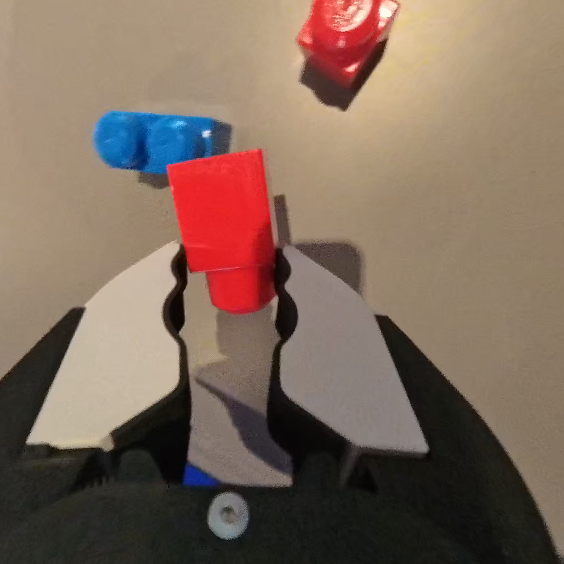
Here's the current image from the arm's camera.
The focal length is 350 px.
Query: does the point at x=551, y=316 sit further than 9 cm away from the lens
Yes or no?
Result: Yes
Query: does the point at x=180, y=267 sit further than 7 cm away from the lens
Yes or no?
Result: Yes
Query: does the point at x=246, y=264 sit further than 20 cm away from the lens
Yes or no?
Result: No
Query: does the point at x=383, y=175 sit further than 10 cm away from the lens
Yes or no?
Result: Yes
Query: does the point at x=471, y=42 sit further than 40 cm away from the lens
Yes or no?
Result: No
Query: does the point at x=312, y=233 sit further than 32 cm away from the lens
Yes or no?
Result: No
